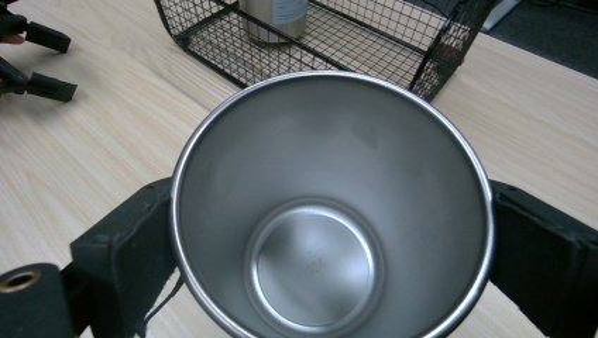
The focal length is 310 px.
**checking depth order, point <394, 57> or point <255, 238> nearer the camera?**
point <255, 238>

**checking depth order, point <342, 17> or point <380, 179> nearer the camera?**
point <380, 179>

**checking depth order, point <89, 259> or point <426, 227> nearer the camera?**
point <89, 259>

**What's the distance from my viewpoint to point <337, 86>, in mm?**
101 mm

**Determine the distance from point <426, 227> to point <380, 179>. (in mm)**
24 mm

